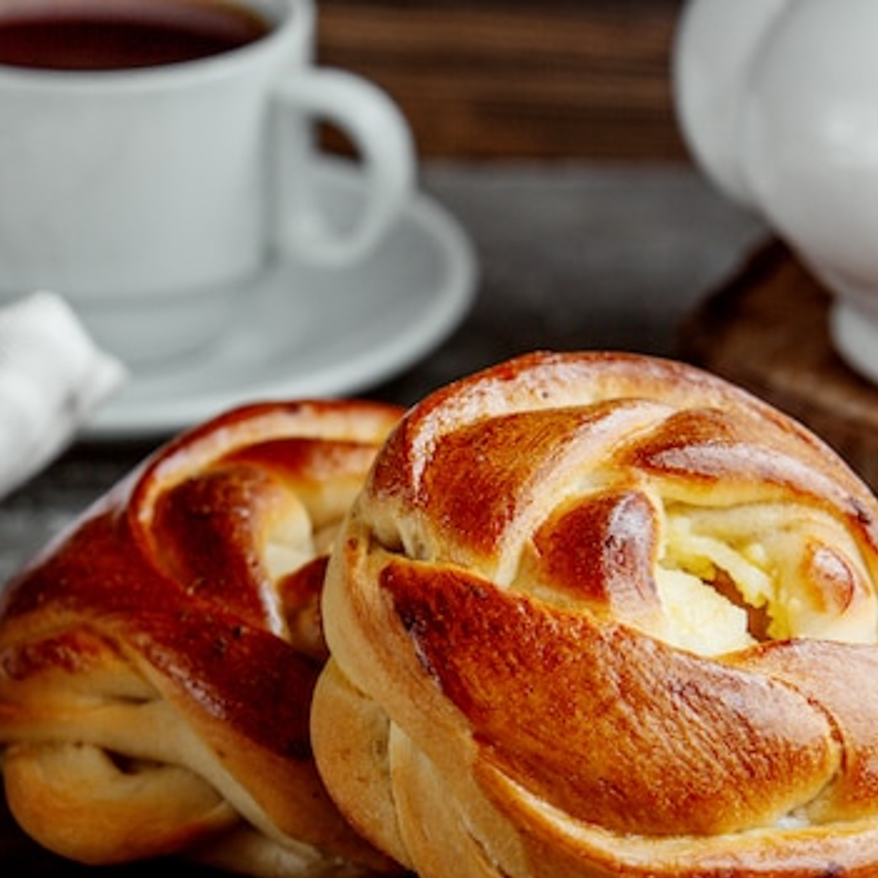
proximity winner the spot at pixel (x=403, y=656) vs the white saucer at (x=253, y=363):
the spot at pixel (x=403, y=656)
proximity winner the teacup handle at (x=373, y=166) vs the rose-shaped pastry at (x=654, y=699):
the rose-shaped pastry
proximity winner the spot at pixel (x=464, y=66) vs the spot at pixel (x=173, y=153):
the spot at pixel (x=173, y=153)
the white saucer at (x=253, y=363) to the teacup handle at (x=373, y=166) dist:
4.5 cm
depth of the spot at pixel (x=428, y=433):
52.2 cm
